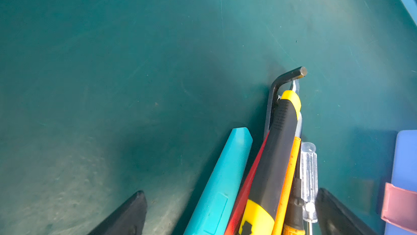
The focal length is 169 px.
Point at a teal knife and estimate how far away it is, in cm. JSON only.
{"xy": [221, 182], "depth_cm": 13.1}
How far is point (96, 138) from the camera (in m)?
0.114
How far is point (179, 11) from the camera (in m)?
0.150
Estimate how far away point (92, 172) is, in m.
0.111
